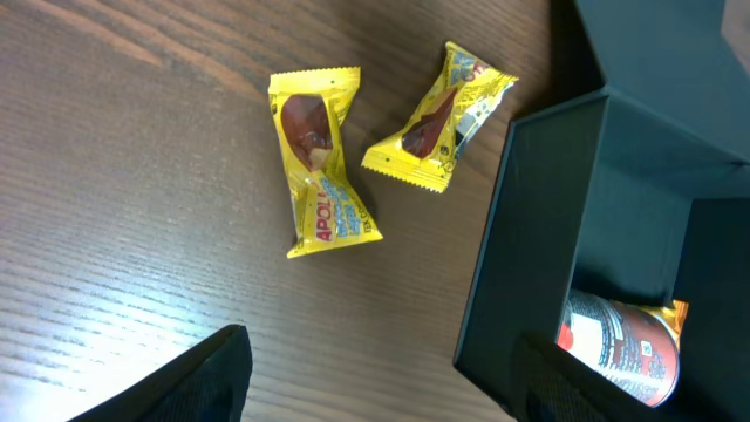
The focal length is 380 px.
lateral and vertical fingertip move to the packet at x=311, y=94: Left by 4 cm, up by 4 cm.
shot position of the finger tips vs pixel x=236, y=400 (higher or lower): Higher.
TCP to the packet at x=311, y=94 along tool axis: 15 cm.
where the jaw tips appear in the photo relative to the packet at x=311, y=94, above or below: Below.
